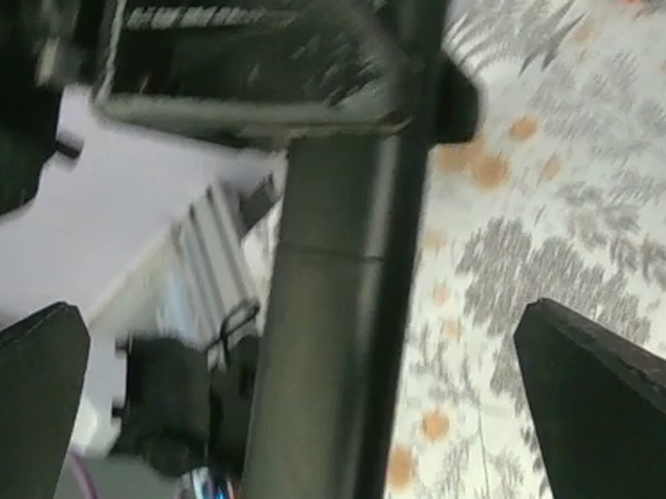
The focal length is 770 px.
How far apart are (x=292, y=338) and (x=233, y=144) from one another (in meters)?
0.07

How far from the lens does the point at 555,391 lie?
0.13 m

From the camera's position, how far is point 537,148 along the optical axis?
1.798 ft

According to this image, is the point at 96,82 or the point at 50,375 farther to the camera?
the point at 96,82

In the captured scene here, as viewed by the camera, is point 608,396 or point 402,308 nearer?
point 608,396

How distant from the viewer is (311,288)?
165 mm

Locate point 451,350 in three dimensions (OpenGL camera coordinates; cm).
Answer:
(8.1, -6.9, -53.3)

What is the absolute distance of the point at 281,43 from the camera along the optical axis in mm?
163

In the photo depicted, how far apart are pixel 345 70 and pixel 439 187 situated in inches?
17.98

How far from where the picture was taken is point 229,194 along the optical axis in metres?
0.81

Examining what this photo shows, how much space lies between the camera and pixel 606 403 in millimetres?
108

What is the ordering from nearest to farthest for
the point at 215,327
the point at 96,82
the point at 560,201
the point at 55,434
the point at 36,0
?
the point at 55,434, the point at 96,82, the point at 36,0, the point at 560,201, the point at 215,327

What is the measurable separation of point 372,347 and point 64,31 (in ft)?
0.38

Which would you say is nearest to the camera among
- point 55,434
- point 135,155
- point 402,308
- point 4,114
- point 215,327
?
point 55,434

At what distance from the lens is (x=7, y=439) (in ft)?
0.36

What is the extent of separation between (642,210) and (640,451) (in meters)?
0.41

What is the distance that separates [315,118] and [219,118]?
2.6cm

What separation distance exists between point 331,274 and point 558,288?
0.36 meters

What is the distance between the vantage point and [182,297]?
783 millimetres

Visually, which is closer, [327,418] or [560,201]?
[327,418]

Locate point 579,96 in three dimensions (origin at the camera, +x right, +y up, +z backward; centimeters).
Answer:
(17.2, 10.7, -53.9)

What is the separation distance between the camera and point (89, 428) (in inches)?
19.32

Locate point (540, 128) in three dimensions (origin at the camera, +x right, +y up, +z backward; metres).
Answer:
(0.148, 0.087, -0.553)
